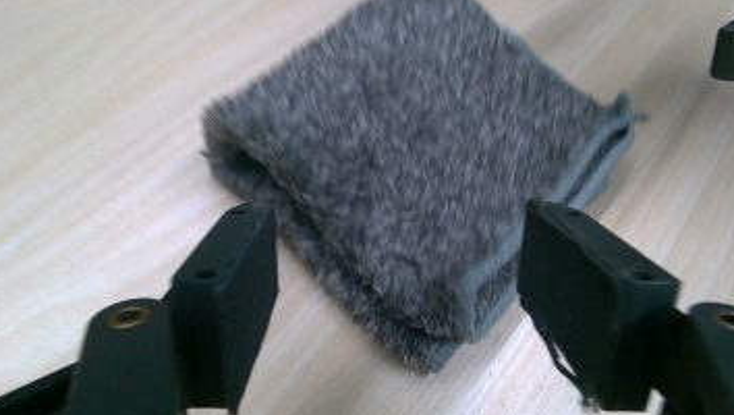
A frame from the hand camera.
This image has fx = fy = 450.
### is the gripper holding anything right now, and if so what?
no, it's not holding anything

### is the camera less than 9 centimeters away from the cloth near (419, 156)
Nope

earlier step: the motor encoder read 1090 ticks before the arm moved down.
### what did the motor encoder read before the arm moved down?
it read 1090 ticks.

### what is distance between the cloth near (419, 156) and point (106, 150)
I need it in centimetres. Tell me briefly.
Close to 12.5 centimeters.

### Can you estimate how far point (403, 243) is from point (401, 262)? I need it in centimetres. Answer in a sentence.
I get 0.7 centimeters.

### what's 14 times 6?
84

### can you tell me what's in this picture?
a folded, fuzzy grey cloth lies on a light wood-grain surface, with the black fingers of an open gripper in front of it.

